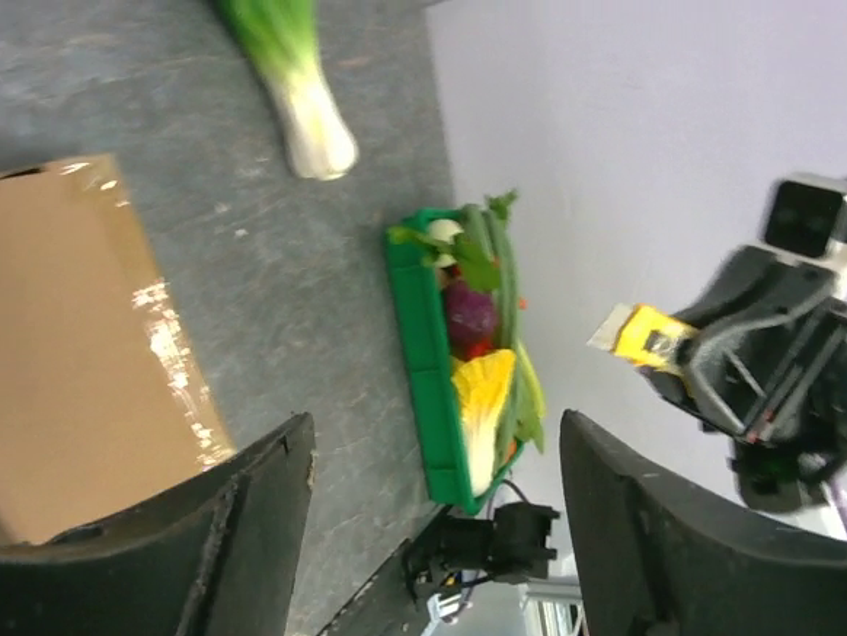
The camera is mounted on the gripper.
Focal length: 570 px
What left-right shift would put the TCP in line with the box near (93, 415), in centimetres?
18.2 centimetres to the left.
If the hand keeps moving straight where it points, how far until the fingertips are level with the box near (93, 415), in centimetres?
About 8.7 centimetres.
